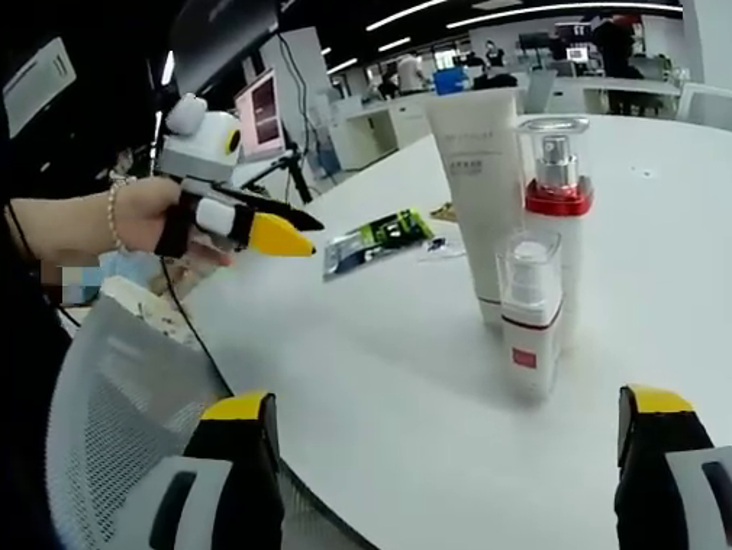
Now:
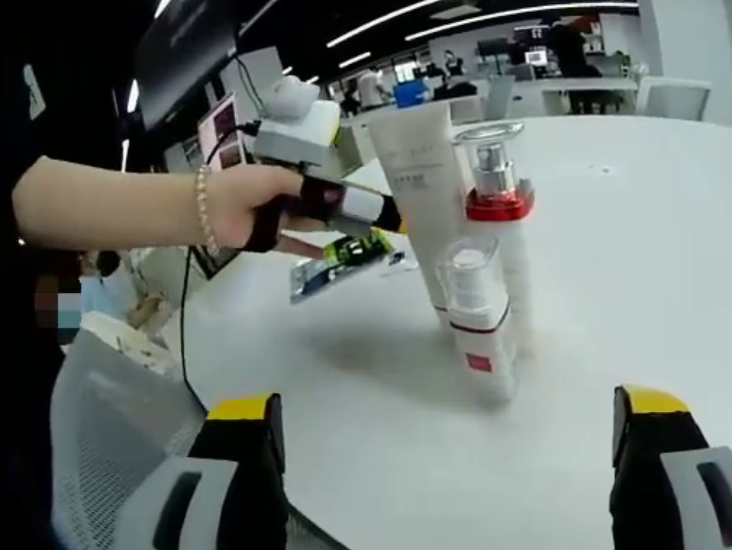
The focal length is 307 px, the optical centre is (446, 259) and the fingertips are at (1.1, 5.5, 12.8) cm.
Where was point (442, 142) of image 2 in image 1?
[504, 130]
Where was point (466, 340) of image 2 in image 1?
[515, 334]
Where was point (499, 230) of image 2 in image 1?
[557, 224]
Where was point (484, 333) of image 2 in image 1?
[537, 329]
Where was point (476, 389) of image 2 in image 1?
[513, 384]
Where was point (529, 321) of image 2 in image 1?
[576, 320]
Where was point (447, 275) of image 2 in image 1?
[505, 266]
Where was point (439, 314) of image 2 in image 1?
[484, 305]
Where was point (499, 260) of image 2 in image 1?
[559, 256]
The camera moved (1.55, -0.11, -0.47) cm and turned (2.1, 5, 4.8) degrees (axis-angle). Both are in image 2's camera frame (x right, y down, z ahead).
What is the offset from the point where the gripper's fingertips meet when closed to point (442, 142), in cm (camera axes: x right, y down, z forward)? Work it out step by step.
Same point in image 1: (504, 130)
Lens distortion: too large to triangulate
Depth ≈ 17.3 cm
Right of the camera ≈ -0.2 cm
Down from the camera ≈ -6.9 cm
Offset = (right, down, depth) - fingertips = (-0.2, -6.9, 17.3) - (1.1, 5.5, 12.8) = (-1.3, -12.4, 4.5) cm
Between the fingers? no
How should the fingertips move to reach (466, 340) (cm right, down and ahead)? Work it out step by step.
Same point in image 1: (515, 334)
Lens distortion: too large to triangulate
Depth ≈ 16.4 cm
Right of the camera = (x - centre x) · depth / focal length = (466 - 446) · 16.4 / 307 = 1.1 cm
Down from the camera = (y - centre y) · depth / focal length = (340 - 259) · 16.4 / 307 = 4.3 cm
Offset = (right, down, depth) - fingertips = (1.1, 4.3, 16.4) - (1.1, 5.5, 12.8) = (0.0, -1.2, 3.6) cm
Between the fingers? no
